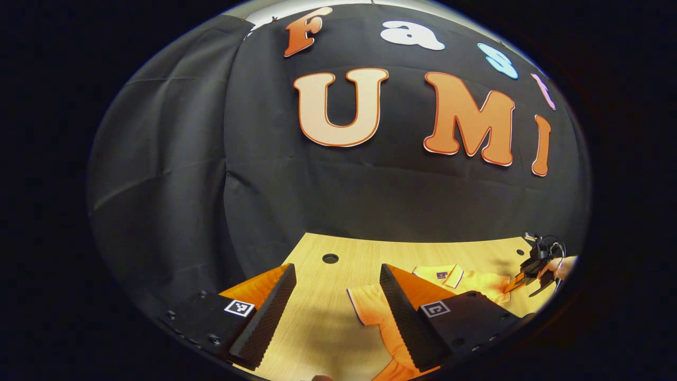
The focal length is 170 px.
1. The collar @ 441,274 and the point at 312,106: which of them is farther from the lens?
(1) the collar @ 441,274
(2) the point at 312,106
(2)
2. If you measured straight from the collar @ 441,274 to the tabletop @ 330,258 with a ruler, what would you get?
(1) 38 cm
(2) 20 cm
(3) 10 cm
(1)
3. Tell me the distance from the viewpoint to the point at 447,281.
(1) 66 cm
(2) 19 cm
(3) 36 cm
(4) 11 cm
(3)
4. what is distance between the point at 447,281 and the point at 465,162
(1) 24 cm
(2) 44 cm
(2)
